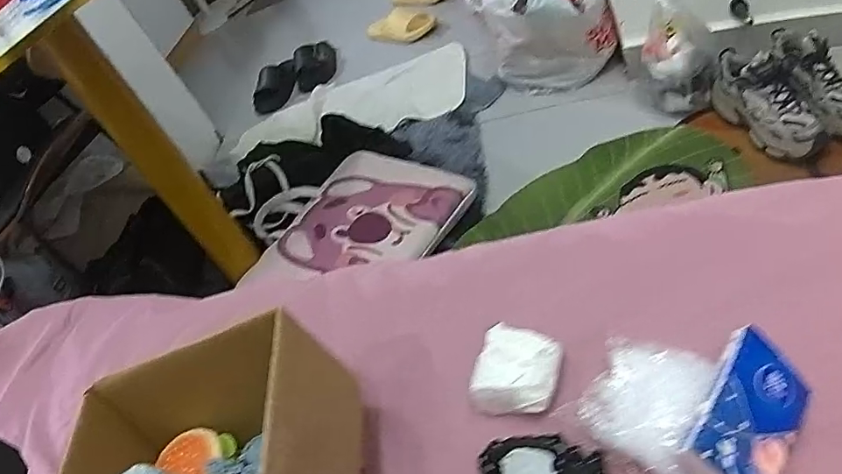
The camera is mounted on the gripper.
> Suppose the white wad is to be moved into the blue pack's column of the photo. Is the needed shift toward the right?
yes
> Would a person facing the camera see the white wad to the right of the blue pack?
yes
